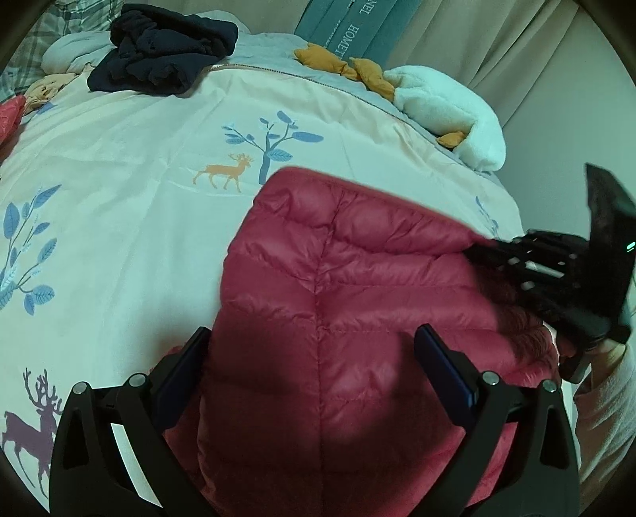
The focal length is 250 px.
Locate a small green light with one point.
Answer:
[631,247]

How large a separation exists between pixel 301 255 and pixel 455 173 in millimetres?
610

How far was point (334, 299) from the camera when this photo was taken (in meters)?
0.13

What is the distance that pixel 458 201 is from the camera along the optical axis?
1.657ft

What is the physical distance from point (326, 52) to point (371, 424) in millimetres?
888

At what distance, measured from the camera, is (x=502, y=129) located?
1046 mm

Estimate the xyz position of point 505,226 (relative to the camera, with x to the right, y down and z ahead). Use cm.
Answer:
(60.8, -10.3, 60.6)

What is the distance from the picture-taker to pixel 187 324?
0.15 m

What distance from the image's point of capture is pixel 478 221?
1.635 feet

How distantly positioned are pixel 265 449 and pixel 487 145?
834 millimetres

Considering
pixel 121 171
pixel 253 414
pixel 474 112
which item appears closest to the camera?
pixel 253 414

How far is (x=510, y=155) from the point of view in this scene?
101.1cm

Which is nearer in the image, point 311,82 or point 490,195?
point 311,82

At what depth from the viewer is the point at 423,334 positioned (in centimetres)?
10.4

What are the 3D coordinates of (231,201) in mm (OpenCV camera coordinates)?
(-85, -58, 233)

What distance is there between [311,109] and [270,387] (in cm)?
48.5

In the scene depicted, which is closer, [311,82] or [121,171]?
[121,171]

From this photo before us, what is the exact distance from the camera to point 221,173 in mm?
250

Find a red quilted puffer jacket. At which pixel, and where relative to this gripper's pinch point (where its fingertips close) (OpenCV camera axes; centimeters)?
(338, 298), offset (1.3, -1.3, 0.2)
